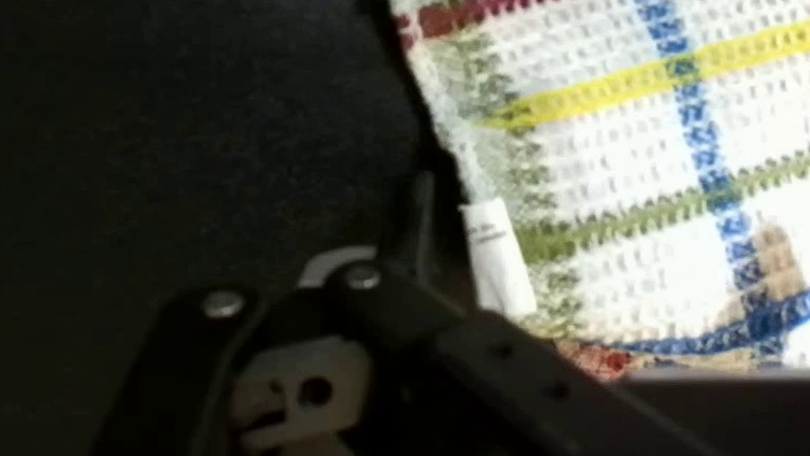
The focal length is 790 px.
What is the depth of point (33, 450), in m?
0.16
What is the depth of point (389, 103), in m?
0.17
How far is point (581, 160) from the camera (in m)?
0.17
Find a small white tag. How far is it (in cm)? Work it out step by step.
Pixel: (500, 257)
Endpoints: (471, 270), (523, 253)
Size in pixels = √((523 - 471)² + (270 - 253)²) = 55 px
Physical size ≈ 1.1 cm
Depth = focal length × physical size / size in pixels = 790 × 1.1 / 55 = 15.8 cm
